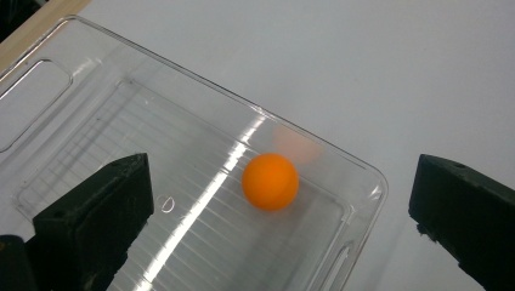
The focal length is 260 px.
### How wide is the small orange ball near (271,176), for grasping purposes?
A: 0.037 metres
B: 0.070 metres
A: 0.037 metres

